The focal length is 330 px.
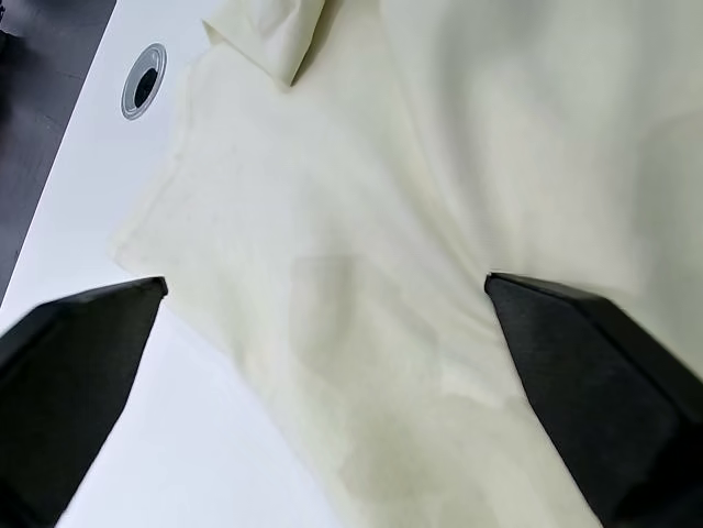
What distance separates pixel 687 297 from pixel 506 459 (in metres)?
0.057

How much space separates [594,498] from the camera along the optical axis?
0.199 ft

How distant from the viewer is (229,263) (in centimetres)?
17.4

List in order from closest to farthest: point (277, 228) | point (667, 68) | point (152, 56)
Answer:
point (667, 68) → point (277, 228) → point (152, 56)

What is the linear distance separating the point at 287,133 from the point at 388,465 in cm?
14.9

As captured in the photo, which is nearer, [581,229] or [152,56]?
[581,229]

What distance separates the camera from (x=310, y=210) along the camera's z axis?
14.4 cm

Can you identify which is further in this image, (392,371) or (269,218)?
(269,218)

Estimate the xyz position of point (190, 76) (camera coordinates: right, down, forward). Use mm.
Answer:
(-113, -142, 234)

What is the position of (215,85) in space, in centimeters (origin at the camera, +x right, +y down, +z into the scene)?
(-8.6, -12.3, 21.1)

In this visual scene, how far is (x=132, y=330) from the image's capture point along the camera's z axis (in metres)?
0.085

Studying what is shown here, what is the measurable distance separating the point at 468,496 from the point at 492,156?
3.82 inches

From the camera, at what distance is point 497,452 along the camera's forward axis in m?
0.089

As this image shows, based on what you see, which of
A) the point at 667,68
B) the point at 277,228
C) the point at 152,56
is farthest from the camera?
the point at 152,56

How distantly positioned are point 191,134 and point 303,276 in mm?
148

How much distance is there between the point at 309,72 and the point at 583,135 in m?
0.128

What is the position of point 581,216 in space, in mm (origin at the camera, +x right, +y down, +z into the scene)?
(60, -16, 87)

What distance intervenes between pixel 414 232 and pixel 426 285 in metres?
0.019

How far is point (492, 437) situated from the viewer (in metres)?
0.090

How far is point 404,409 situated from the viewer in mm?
105

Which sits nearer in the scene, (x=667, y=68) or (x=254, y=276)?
(x=667, y=68)

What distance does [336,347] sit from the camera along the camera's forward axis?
12.3 centimetres

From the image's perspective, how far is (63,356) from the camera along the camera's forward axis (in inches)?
2.41
